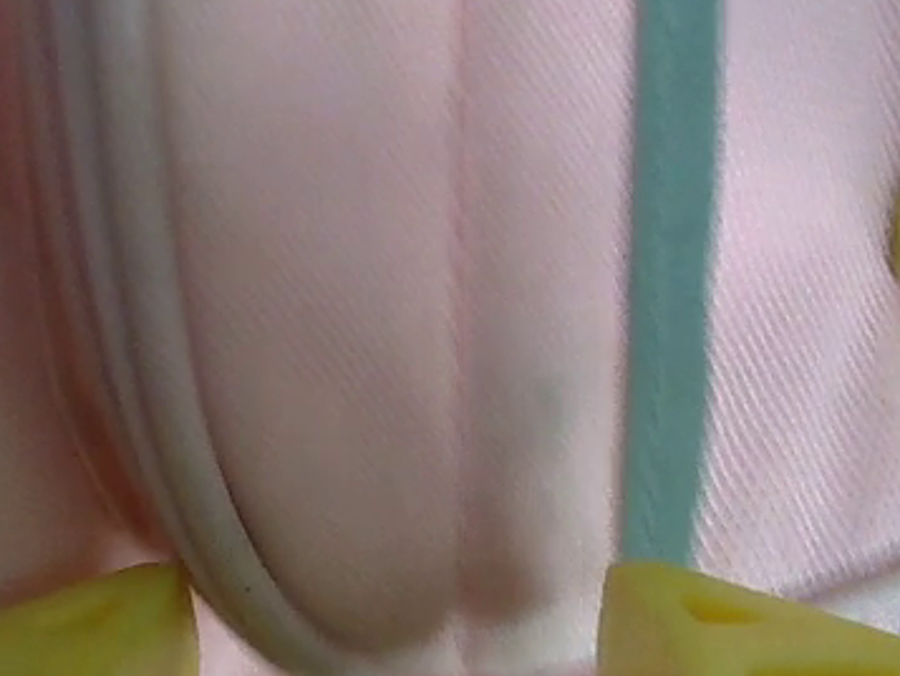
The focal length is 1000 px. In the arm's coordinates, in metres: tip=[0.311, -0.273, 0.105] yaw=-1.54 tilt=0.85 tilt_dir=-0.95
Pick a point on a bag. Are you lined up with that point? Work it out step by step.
Bag: pixel (331, 142)
Going straight down, the gripper lands at: (368, 600)
Error right in the image ≈ -0.006 m
Error up in the image ≈ 0.044 m
Image right, in the arm's axes = (cos(yaw), sin(yaw)) = (cos(-1.54), sin(-1.54)) = (0.031, -1.000)
Image up, in the arm's axes = (-sin(yaw), cos(yaw)) = (1.000, 0.031)
Move = error right × image right + error up × image up = -0.006 × (0.031, -1.000) + 0.044 × (1.000, 0.031) = (0.044, 0.007) m
Goal = tip + move = (0.311, -0.273) + (0.044, 0.007) = (0.355, -0.266) m
Length of the move = √(0.044² + 0.007²) = 0.045 m
Lined up (within 0.02 m)? 0.045 ≥ 0.02, so no
